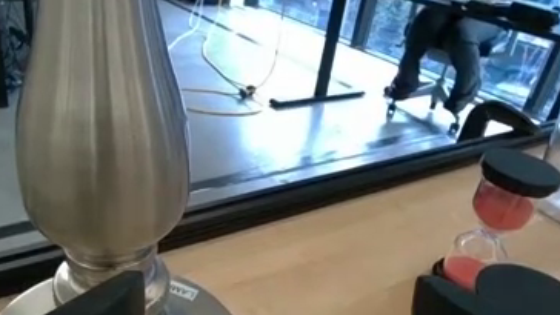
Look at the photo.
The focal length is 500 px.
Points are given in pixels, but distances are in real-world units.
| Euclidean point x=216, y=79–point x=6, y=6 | 129 cm. |
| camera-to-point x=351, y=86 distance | 356 cm. |
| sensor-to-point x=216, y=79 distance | 333 cm. |
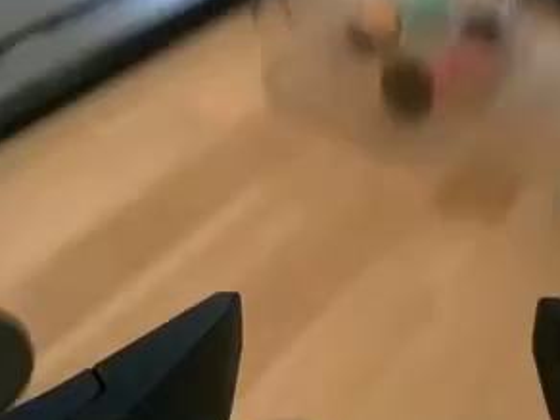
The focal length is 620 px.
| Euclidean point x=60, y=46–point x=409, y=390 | 182 cm. |
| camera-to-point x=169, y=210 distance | 40 cm. |
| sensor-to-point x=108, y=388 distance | 7 cm. |
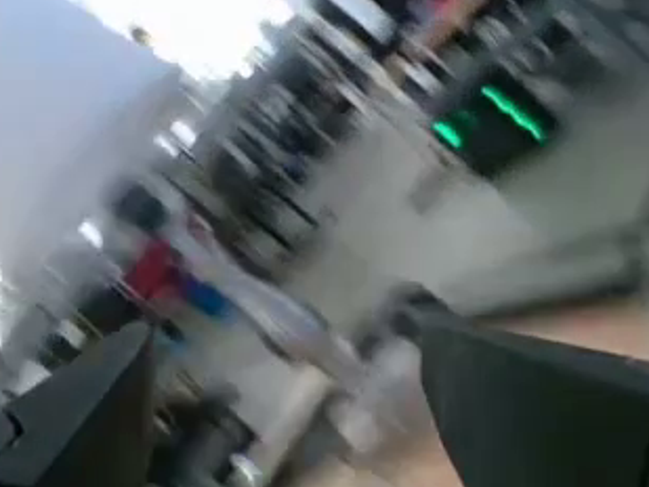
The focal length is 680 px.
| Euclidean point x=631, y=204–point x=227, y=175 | 263 cm. |
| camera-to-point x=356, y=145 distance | 456 cm. |
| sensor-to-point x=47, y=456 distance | 6 cm. |
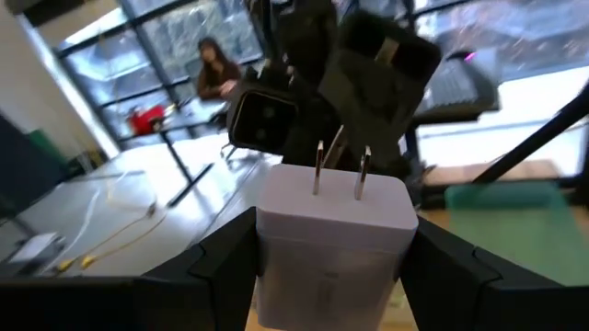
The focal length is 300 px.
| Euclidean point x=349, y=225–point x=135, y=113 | 285 cm. |
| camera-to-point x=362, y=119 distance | 17 cm. |
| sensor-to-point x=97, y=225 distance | 302 cm. |
